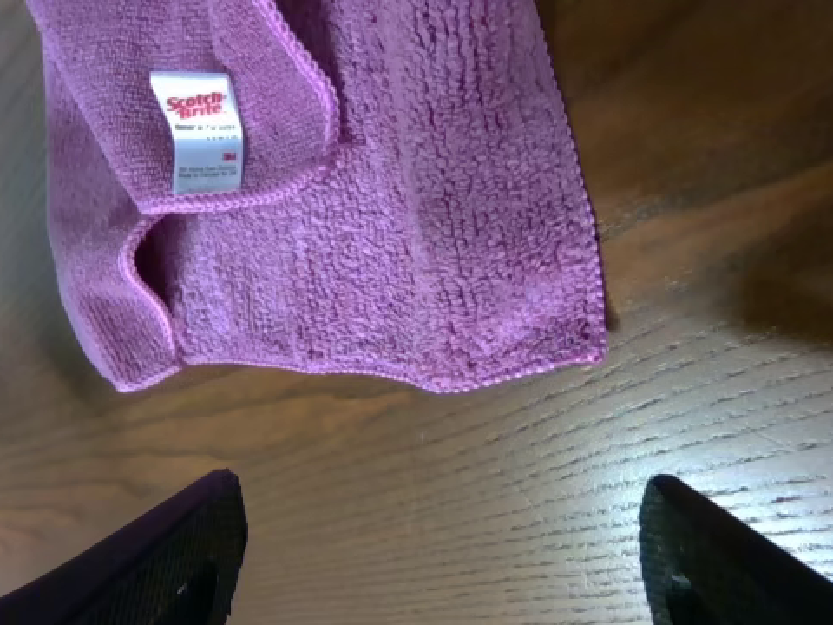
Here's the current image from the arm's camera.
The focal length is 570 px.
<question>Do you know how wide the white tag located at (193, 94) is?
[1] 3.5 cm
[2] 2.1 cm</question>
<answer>[2]</answer>
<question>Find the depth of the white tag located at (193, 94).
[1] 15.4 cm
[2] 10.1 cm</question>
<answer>[1]</answer>
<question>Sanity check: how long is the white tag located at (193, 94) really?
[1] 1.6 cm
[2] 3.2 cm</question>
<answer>[2]</answer>
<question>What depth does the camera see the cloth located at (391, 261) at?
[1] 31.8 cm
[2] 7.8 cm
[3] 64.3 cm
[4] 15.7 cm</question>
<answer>[4]</answer>
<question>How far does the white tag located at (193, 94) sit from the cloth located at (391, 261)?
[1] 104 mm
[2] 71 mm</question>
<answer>[2]</answer>
